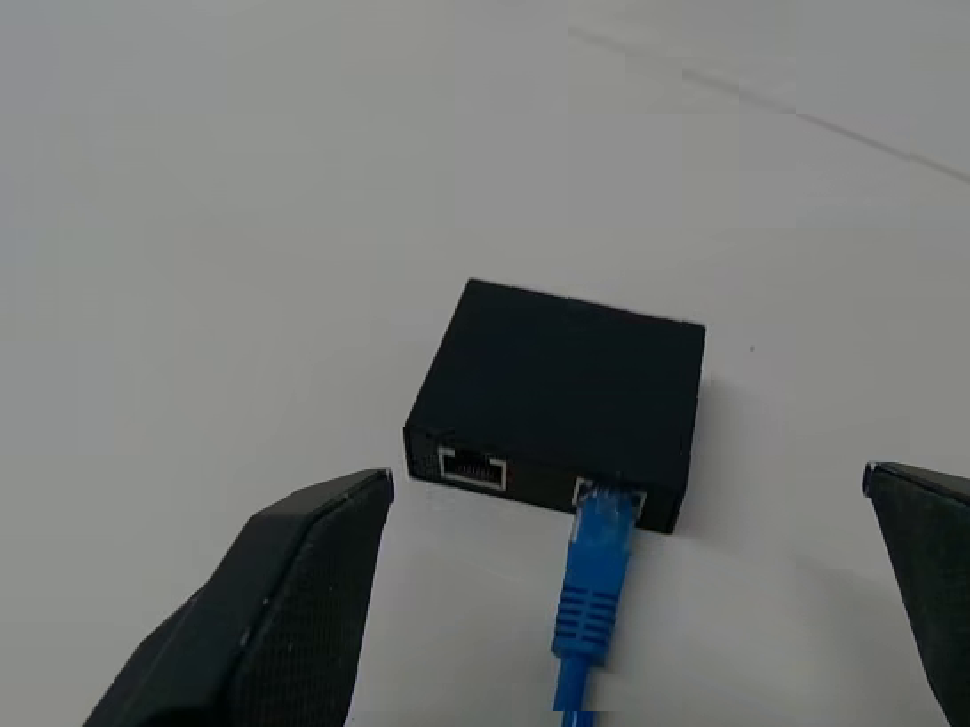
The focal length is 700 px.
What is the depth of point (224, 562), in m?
0.07
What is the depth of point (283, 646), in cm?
6.4
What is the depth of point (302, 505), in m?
0.08
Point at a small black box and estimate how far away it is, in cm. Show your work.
Pixel: (555, 395)
Edges: (426, 376), (691, 430)
Apparent span = √((691 - 426)² + (430 - 376)²) = 270 px
Physical span ≈ 5.6 cm
Distance from the camera = focal length · physical span / apparent span = 700 · 5.6 / 270 = 14.5 cm
